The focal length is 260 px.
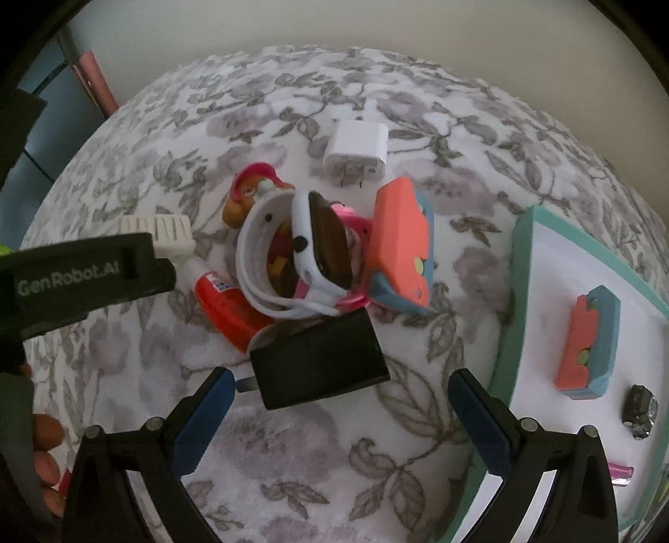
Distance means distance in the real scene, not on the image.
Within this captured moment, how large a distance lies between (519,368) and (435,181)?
137 mm

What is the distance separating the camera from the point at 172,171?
7.48 inches

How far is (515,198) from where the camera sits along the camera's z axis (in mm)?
158

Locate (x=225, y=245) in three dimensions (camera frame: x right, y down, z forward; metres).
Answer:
(-0.075, -0.032, 0.157)

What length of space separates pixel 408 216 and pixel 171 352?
0.161 m

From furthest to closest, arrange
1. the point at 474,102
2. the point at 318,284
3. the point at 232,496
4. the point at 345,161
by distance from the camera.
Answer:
the point at 474,102
the point at 345,161
the point at 232,496
the point at 318,284

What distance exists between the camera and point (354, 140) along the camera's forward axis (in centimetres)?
14.9

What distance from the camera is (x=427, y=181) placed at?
0.543ft

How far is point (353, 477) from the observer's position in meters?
0.109

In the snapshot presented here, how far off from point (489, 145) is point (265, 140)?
0.203 meters

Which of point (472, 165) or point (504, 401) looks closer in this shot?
point (504, 401)

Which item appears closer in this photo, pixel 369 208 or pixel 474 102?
pixel 369 208

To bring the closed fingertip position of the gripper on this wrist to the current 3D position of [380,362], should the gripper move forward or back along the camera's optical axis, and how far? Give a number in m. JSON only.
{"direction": "back", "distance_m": 0.037}

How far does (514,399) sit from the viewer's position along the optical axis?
0.113 meters

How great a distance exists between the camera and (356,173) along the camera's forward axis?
0.161m

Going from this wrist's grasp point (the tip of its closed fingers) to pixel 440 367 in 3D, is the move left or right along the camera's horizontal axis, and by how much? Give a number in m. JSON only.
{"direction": "right", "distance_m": 0.052}

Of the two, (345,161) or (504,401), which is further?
(345,161)

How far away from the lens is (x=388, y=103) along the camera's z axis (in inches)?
7.94

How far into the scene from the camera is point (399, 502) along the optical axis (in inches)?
4.01

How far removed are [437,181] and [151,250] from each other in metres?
0.179

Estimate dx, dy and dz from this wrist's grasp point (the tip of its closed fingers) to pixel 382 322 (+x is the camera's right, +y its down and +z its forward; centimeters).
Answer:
(2.2, -2.2, 0.6)

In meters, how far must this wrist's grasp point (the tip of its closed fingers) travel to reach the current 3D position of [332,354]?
0.038

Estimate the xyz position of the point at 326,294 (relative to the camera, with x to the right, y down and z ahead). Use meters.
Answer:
(-0.004, 0.000, 0.092)

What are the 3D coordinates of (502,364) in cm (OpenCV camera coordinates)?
(8.8, 3.7, 11.5)

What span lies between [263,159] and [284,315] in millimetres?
153

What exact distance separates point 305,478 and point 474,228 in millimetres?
183

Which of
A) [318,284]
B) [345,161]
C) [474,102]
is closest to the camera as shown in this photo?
[318,284]
